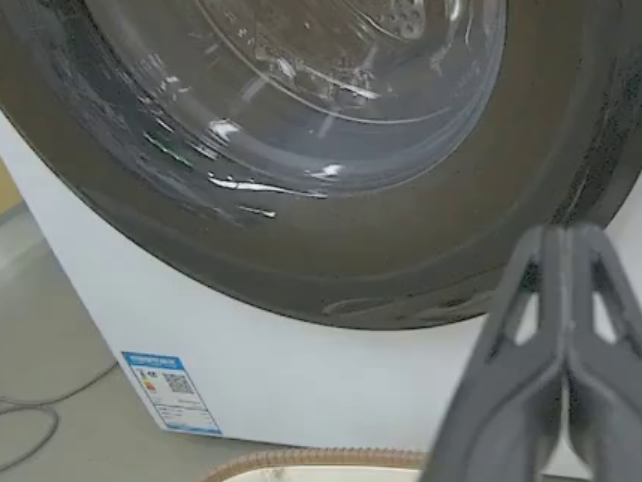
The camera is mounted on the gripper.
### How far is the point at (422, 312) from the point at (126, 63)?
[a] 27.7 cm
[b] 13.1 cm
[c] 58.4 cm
a

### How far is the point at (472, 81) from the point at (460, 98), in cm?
1.6 cm.

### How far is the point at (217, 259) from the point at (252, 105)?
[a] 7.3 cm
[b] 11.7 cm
b

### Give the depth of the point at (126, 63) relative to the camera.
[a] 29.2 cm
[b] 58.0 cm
b

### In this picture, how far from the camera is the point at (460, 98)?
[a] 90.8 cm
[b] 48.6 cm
b

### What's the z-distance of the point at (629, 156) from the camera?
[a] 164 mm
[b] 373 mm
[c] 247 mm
b

